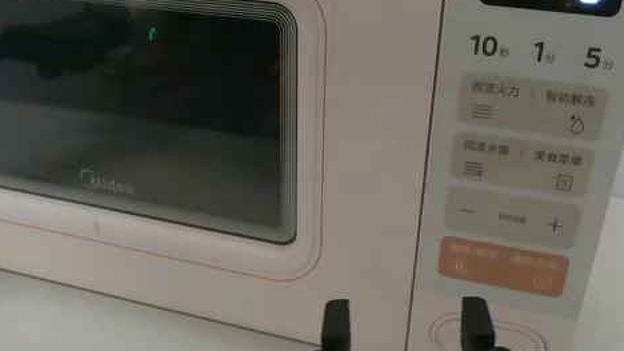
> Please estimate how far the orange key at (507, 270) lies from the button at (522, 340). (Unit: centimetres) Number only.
4.1
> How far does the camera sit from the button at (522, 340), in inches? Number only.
10.0
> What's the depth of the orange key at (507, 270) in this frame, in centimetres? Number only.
24.3
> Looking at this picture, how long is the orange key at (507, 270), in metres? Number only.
0.058
